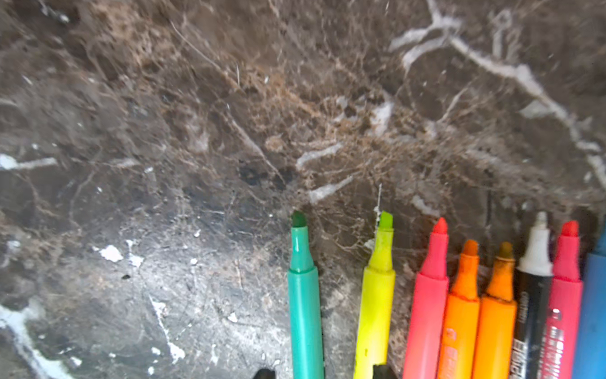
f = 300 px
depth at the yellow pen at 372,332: 13.7 cm
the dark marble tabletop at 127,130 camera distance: 15.3 cm
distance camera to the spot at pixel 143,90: 15.2 cm
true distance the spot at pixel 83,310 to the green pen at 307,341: 11.6 cm
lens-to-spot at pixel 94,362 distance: 15.9 cm
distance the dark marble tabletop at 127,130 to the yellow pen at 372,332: 14.8 cm
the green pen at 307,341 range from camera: 13.7 cm
